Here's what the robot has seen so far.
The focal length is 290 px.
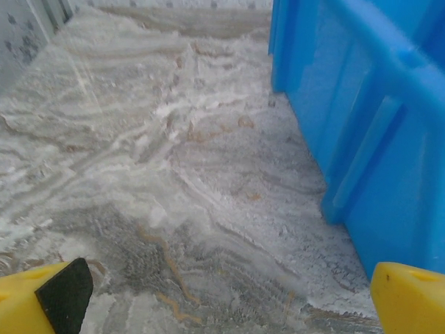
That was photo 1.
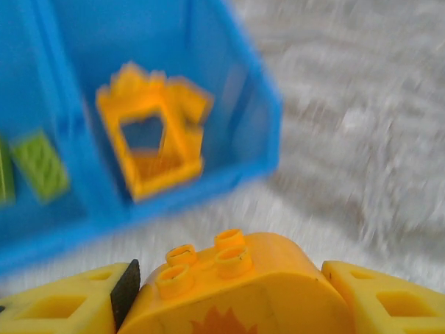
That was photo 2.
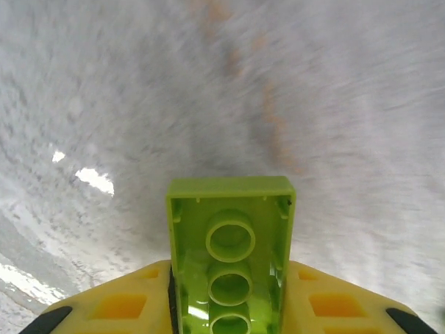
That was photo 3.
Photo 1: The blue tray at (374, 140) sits 5.1 in from the camera.
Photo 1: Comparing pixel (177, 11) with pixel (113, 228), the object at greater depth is pixel (177, 11).
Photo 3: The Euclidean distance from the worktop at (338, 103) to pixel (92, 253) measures 3.9 in.
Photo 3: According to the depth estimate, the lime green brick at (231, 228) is 3.1 in from the camera.
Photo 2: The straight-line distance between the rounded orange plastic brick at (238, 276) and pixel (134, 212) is 7.1 in.
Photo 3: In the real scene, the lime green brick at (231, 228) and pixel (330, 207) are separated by 1.8 in, point to point.
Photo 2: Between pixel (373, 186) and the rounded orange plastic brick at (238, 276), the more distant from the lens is pixel (373, 186).
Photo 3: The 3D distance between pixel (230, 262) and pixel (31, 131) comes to 2.8 in.
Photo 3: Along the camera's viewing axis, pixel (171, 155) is 3.7 in out.
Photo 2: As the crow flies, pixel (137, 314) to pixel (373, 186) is 13.3 in.
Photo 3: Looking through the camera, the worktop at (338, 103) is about 3.7 in away.
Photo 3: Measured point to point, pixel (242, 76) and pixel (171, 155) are 1.3 in apart.
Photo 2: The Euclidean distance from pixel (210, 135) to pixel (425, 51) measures 14.5 in.
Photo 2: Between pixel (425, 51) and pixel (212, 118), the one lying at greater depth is pixel (425, 51).
